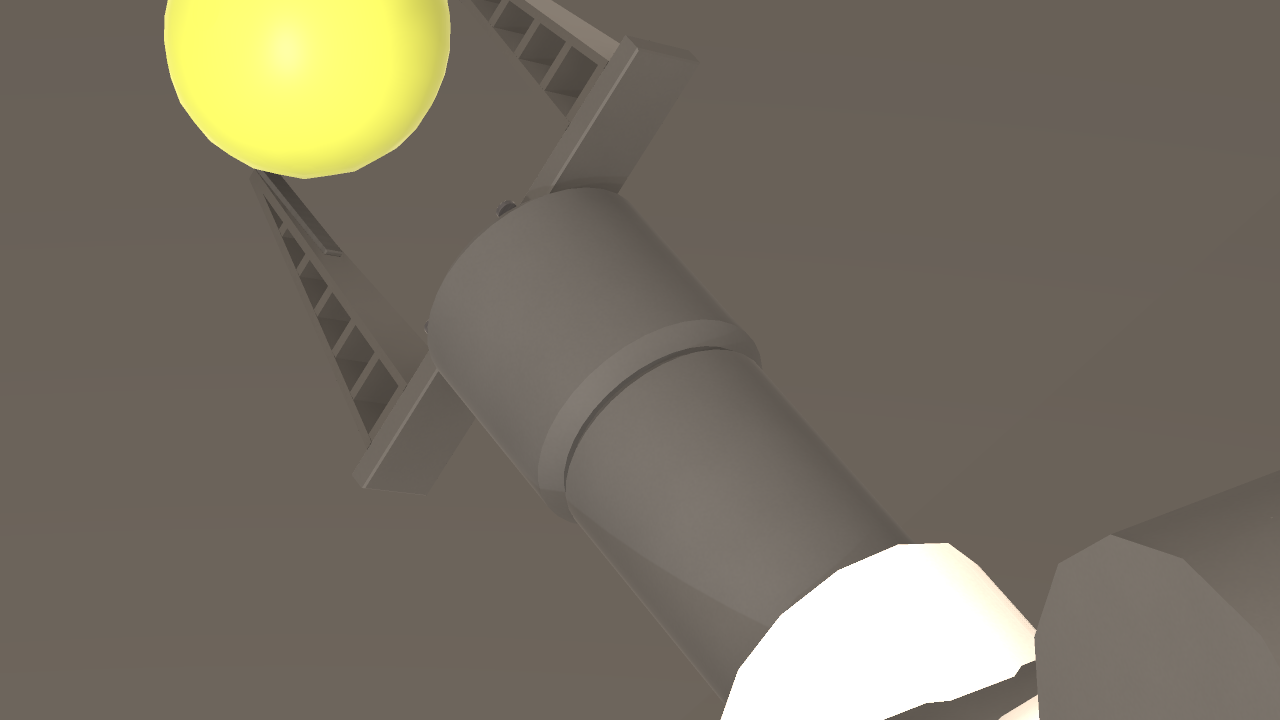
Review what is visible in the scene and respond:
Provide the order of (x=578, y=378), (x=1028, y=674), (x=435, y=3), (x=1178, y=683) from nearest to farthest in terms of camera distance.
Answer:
1. (x=1178, y=683)
2. (x=1028, y=674)
3. (x=578, y=378)
4. (x=435, y=3)

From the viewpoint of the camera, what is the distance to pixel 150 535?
2.40 metres

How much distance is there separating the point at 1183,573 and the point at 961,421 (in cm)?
188.8

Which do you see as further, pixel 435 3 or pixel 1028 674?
pixel 435 3

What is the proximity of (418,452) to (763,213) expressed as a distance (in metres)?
1.72

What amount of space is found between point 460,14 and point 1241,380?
66.1cm

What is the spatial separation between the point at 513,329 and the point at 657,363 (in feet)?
0.12

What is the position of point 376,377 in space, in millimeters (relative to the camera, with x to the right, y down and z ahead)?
(-64, 4, 963)

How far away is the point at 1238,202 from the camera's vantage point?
8.792 ft

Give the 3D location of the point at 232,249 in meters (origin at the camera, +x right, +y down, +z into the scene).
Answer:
(-0.269, -0.073, 2.630)

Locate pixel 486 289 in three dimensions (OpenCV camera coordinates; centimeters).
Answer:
(-3.5, -1.6, 90.7)

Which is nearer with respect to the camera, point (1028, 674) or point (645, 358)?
point (1028, 674)

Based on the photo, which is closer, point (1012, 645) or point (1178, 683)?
point (1178, 683)

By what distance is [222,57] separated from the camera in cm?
96.8

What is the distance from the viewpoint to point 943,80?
2.79 m

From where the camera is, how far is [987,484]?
2.44 metres

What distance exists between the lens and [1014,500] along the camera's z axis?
2430mm

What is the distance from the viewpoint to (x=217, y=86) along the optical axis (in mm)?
972

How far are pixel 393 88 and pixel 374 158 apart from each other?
0.03 meters

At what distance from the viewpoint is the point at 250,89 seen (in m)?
0.97

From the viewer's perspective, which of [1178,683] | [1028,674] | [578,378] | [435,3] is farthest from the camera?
[435,3]

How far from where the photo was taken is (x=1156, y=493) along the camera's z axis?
2.44 metres

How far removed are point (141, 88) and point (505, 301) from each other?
191.1 cm
